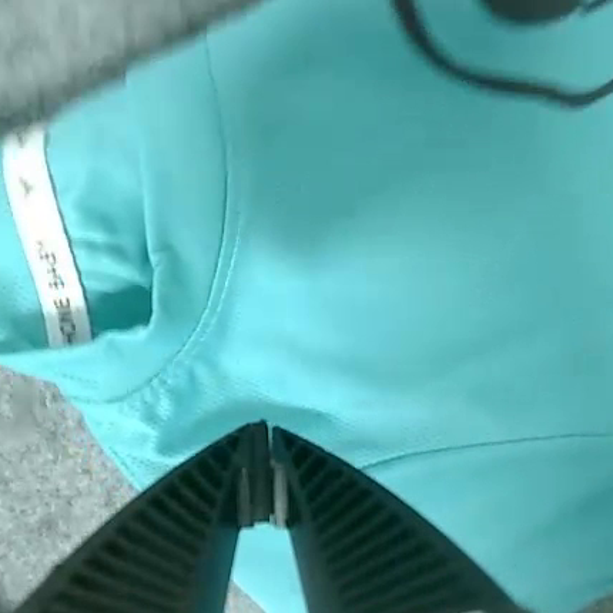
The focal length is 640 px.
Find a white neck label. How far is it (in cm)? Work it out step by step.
Position in the image: (46, 238)
Edges: (19, 133), (69, 345)
Size in the image = sqrt((69 - 19)^2 + (345 - 133)^2) = 218 px
Physical size ≈ 5.1 cm
Depth = focal length * physical size / size in the image = 640 * 5.1 / 218 = 15.0 cm
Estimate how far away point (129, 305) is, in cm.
15.8
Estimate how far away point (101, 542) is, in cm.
9.4
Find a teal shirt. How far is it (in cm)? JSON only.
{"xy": [452, 244], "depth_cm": 15.7}
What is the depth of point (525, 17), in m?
0.153
